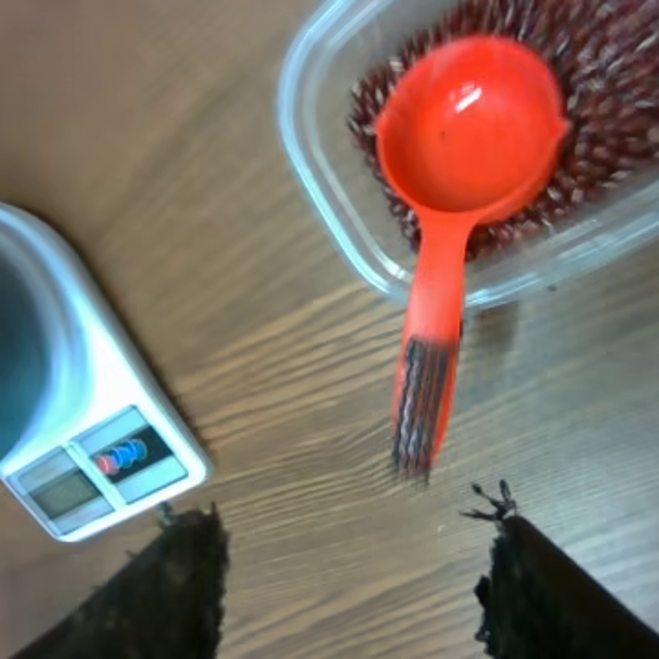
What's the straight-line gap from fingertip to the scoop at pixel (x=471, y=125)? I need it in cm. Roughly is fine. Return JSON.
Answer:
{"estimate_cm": 18}
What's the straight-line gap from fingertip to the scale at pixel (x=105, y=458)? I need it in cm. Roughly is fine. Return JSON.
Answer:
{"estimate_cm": 32}
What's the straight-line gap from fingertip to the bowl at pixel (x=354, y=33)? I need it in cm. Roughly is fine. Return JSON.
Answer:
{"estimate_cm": 17}
